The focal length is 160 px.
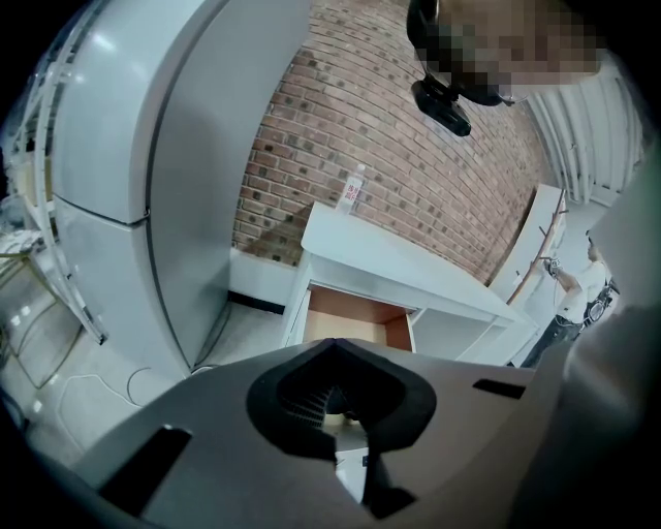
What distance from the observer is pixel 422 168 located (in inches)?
26.85

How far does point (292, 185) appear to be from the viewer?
67.0 centimetres

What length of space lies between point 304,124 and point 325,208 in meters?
0.40

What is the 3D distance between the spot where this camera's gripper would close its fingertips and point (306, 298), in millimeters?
210

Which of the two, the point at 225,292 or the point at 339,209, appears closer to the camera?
the point at 339,209

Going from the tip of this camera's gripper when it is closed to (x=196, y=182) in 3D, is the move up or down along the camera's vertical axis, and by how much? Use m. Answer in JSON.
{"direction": "up", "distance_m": 0.254}

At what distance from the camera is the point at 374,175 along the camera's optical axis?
68.6 centimetres

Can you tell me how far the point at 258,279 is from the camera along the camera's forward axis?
85.2 cm

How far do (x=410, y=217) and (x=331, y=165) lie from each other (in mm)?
509

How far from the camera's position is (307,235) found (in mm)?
223

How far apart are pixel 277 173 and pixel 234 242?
424 millimetres

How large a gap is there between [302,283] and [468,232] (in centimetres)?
121.5

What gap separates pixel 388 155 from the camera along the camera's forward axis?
2.112 feet

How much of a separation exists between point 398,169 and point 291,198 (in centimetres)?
54.6

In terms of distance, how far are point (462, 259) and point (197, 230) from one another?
1.53 metres

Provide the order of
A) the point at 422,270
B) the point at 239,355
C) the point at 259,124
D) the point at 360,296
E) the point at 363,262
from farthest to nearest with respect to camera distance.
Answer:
the point at 239,355
the point at 259,124
the point at 422,270
the point at 360,296
the point at 363,262

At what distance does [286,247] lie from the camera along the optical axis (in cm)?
81.2

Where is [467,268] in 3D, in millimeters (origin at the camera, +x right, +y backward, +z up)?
(1111, -1046, -48)

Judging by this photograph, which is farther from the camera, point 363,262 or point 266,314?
point 266,314

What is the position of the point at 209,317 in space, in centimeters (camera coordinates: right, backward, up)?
(-58.0, -60.3, -26.3)

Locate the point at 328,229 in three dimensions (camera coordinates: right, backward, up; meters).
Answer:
(-0.006, -0.308, 0.065)

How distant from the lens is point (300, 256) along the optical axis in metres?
0.84

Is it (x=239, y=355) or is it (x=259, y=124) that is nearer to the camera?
(x=259, y=124)

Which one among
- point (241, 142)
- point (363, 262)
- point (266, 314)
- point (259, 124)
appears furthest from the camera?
point (266, 314)

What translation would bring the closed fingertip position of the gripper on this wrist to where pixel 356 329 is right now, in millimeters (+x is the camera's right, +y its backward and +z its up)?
(62, -304, -134)

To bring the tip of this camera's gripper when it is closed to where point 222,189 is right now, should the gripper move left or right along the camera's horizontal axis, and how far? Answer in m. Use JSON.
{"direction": "left", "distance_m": 0.384}

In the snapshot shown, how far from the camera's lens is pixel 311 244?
0.653 ft
